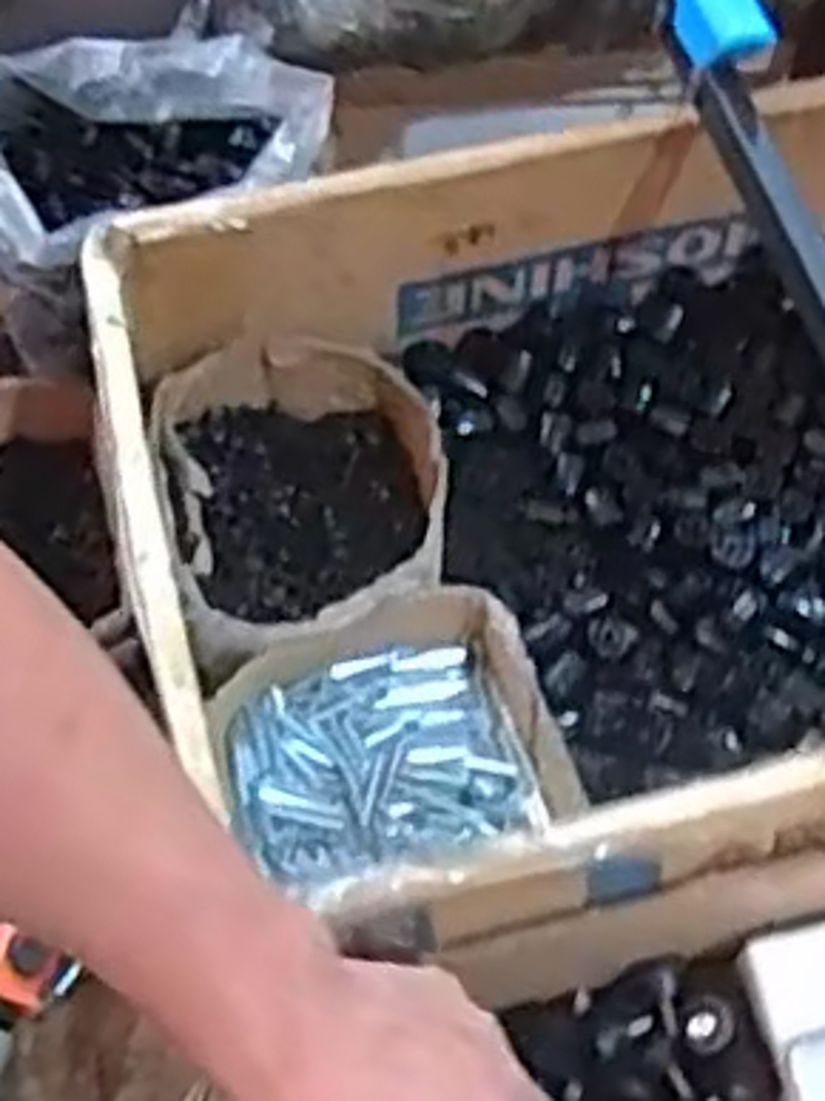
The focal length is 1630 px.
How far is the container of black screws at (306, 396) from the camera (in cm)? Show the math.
Endpoints: (227, 343), (227, 678)
True size ≈ 16.9 cm
Size in pixels = 678 − 343 = 335 px
Distance from the camera = focal length × true size ÷ size in pixels = 1630 × 16.9 ÷ 335 = 82.2 cm
